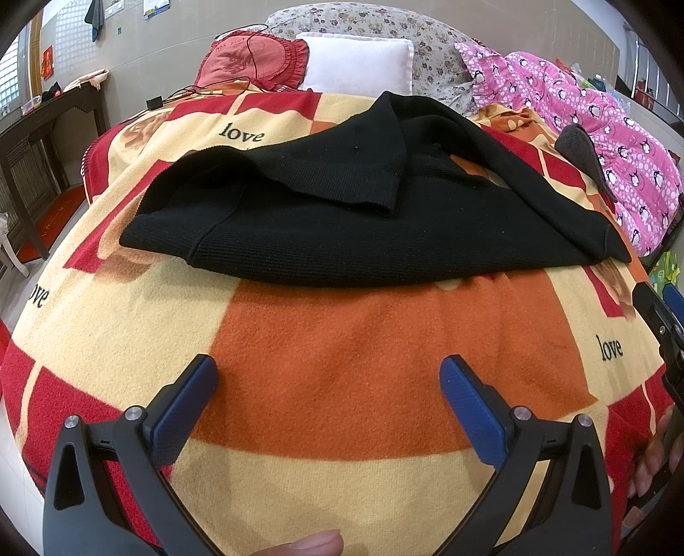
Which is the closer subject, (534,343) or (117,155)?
(534,343)

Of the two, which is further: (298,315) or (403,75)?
(403,75)

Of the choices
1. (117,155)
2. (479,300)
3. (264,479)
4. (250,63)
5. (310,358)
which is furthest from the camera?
(250,63)

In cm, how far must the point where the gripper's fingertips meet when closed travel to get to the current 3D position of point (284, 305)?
3.2

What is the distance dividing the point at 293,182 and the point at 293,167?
1.7 centimetres

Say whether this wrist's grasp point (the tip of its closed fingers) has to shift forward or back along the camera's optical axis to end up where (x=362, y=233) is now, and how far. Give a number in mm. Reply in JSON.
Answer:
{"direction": "forward", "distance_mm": 27}

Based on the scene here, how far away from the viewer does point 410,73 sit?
654 millimetres

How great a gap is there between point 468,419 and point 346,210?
144 millimetres

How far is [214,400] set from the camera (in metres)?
0.101

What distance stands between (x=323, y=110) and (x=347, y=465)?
358 millimetres

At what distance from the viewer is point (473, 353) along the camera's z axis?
12.1 centimetres

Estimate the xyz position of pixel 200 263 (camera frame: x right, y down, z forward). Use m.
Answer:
(-0.067, -0.008, 0.128)

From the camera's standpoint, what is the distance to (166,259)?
0.153 metres

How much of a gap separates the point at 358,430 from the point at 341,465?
0.017 metres

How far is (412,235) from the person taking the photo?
0.163 metres

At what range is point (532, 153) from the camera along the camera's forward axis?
0.295 metres

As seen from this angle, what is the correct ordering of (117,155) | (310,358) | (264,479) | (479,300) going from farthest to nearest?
(117,155), (479,300), (310,358), (264,479)

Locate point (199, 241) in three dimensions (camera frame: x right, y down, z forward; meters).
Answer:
(-0.068, -0.020, 0.127)

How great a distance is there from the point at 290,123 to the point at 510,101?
1035 mm

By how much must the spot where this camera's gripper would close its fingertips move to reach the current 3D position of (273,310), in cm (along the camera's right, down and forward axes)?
(-2.8, -1.9, 0.4)

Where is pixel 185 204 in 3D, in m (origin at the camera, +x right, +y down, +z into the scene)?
(-0.095, -0.050, 0.152)

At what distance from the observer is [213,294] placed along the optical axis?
138 millimetres

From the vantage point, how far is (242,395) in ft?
0.342

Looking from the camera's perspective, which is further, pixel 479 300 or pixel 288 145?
pixel 288 145

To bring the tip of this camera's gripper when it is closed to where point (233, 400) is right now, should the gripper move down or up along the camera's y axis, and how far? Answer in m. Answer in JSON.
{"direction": "down", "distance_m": 0.018}

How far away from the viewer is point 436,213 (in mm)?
185

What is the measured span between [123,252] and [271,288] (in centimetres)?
12.7
